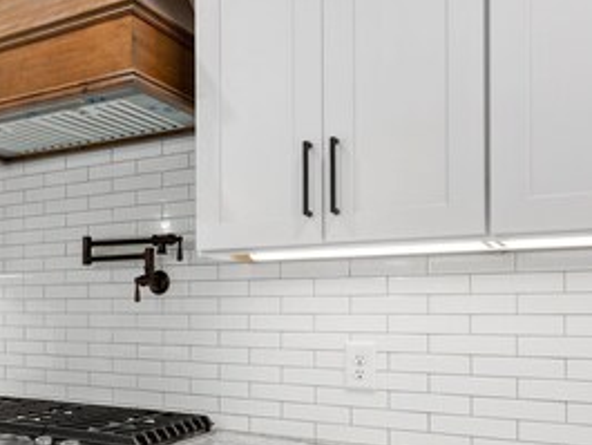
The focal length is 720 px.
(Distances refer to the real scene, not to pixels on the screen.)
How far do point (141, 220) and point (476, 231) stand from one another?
1.15 m

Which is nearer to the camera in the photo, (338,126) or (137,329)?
(338,126)

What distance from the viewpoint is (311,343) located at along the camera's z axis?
2114 millimetres

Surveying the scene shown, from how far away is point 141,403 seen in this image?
7.61 ft

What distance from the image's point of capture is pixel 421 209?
171 centimetres

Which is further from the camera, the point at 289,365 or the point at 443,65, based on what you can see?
the point at 289,365

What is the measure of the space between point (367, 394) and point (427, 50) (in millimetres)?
917

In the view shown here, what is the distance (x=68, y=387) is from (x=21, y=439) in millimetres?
664

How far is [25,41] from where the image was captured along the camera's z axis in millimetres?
1992

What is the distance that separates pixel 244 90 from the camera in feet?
6.26

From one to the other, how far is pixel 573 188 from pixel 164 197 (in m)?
1.24

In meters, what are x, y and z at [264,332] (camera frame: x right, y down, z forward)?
(-0.10, 0.33, 2.18)

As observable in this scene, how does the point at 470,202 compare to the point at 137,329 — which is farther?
the point at 137,329

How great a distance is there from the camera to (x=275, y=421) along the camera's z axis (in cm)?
213

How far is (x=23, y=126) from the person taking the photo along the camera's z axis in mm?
2221

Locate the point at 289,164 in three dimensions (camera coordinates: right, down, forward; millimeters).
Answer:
(-26, -141, 1838)

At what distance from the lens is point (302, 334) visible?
213 centimetres

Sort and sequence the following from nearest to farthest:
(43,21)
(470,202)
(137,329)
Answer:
1. (470,202)
2. (43,21)
3. (137,329)

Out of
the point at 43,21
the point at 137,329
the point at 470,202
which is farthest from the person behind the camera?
the point at 137,329

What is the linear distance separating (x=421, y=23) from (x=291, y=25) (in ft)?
1.04

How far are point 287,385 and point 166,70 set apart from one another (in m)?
0.97

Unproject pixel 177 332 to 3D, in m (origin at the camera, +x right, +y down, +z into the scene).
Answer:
(-0.39, 0.36, 2.29)

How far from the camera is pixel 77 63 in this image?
1.91 m
